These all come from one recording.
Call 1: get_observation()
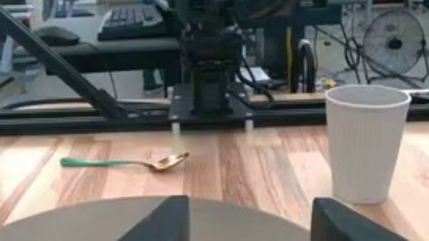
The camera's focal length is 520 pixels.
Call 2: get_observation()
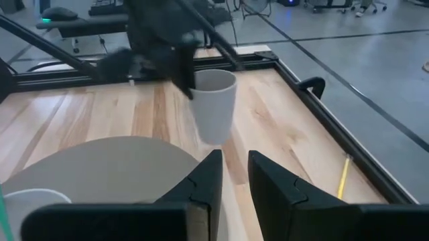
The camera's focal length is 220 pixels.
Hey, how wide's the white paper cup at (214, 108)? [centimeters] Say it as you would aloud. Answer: Seven centimetres
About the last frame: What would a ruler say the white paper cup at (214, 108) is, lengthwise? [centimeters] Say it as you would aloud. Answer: Thirteen centimetres
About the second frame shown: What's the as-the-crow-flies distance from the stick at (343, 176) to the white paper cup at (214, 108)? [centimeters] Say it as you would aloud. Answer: Twenty-four centimetres
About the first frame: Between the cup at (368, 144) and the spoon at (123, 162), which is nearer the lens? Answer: The cup
